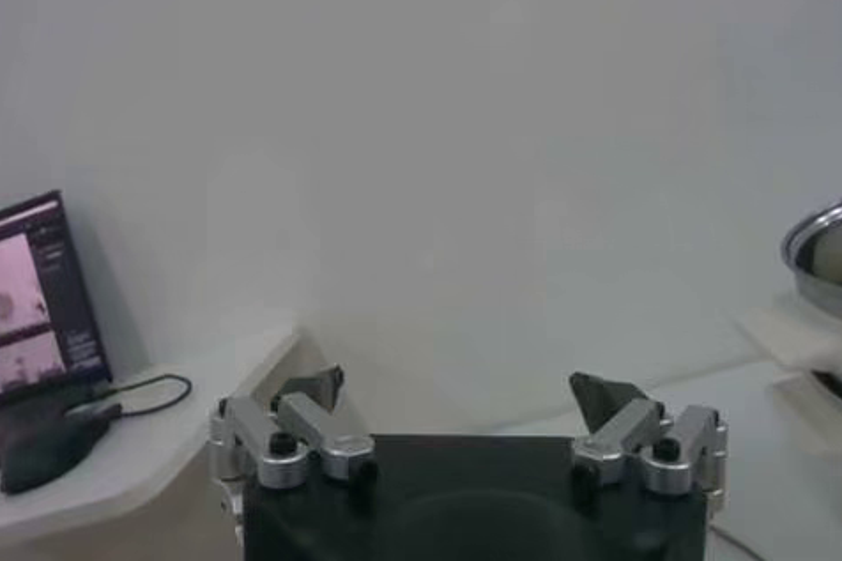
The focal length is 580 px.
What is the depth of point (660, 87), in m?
0.64
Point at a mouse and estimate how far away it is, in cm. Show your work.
Location: (46, 453)
Endpoints: (1, 478), (121, 415)
Apparent size = √((121 − 1)² + (478 − 415)²) = 136 px
Physical size ≈ 11.6 cm
Depth = focal length × physical size / apparent size = 580 × 11.6 / 136 = 49.5 cm
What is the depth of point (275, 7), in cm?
67.9
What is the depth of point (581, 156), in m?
0.67
